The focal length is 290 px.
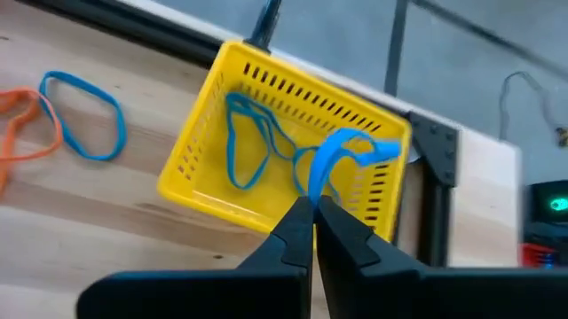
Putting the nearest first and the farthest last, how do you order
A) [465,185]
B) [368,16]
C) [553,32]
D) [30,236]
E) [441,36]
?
[30,236] < [465,185] < [368,16] < [441,36] < [553,32]

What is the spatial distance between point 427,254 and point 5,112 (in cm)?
34.2

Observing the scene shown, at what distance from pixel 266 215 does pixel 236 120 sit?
82 millimetres

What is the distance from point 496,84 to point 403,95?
0.715 metres

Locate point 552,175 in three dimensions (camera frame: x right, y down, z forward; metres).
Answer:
(1.525, 0.097, 1.658)

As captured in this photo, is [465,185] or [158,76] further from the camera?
[465,185]

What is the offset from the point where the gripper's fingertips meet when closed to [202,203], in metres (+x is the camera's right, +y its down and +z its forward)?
(-0.064, 0.009, 0.068)

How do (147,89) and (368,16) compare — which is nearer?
(147,89)

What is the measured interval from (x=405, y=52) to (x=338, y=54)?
405mm

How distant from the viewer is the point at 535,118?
173.4 centimetres

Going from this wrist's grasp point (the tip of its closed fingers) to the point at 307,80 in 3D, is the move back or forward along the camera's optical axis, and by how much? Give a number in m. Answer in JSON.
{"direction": "forward", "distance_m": 0.099}

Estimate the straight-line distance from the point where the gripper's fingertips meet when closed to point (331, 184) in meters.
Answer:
0.147

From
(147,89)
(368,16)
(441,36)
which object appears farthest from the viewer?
(441,36)

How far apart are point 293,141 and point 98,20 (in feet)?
0.576

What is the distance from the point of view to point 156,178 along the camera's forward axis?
215 mm

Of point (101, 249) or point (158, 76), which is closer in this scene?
point (101, 249)

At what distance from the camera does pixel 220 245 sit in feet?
0.717

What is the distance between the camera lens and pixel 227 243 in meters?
0.220

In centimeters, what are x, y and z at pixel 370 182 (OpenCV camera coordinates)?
(6.6, 1.9, 23.7)

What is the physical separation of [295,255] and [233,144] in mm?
180

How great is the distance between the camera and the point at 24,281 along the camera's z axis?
178 mm

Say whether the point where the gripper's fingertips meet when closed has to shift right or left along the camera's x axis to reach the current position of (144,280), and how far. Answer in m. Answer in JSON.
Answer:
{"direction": "left", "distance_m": 0.028}

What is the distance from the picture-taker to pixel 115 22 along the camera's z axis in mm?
215

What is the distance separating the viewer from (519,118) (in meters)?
1.689

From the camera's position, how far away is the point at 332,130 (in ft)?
0.824

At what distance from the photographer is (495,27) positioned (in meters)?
1.811

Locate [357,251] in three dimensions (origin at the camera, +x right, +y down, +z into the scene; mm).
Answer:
(15, 21, 65)
